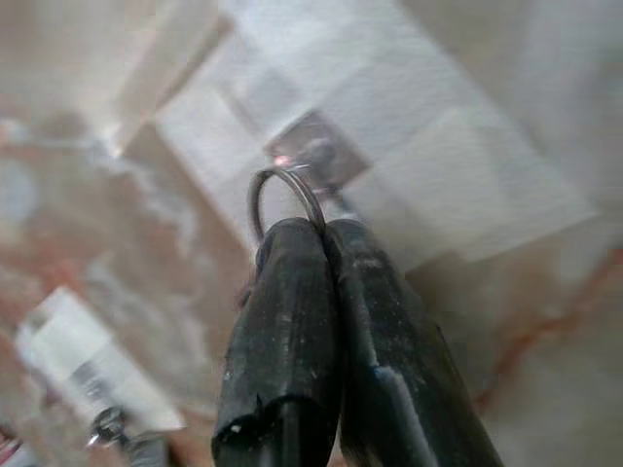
Estimate the distance between the camera and the spot at (x=212, y=378). No need to be exact.

approximately 19 cm

Looking at this photo, what's the depth of the spot at (x=106, y=83)? No need to be exact.

approximately 15 cm

depth of the spot at (x=69, y=304)
No need to be exact.

approximately 23 cm

Check which of the spot at (x=319, y=288) and the spot at (x=48, y=44) is farther from the camera.

the spot at (x=48, y=44)

Depth of the spot at (x=250, y=66) from the viewer? No need to be exact.

approximately 12 cm

Give me the range from the camera to the spot at (x=69, y=34). No need to be exact.

approximately 15 cm

